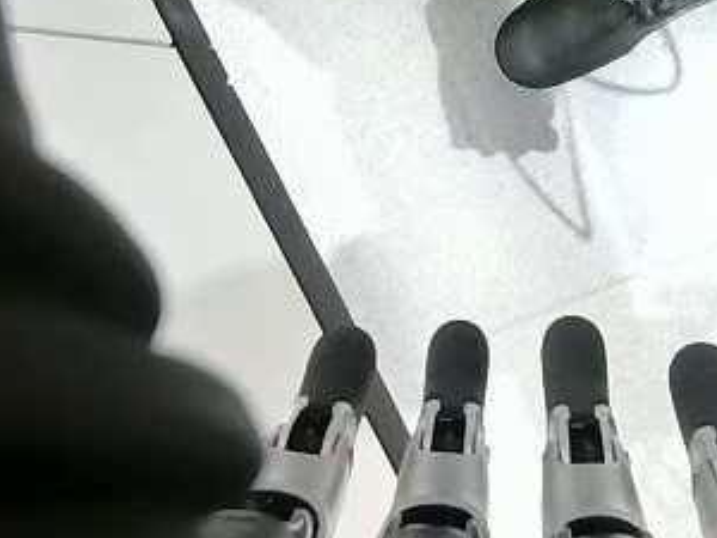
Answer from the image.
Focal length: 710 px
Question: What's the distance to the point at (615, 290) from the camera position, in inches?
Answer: The camera is separated from the point at (615, 290) by 21.5 inches.

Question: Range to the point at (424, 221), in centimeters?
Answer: The z-distance from the camera to the point at (424, 221) is 58.8 centimeters.

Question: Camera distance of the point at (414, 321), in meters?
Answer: The point at (414, 321) is at a depth of 0.610 meters.

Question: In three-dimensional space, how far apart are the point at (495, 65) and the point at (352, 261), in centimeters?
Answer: As the crow flies, the point at (495, 65) to the point at (352, 261) is 19.5 centimeters.

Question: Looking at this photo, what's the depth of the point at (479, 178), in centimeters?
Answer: From the viewpoint of this photo, the point at (479, 178) is 56.6 centimeters away.

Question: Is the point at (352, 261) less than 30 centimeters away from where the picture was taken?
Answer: No

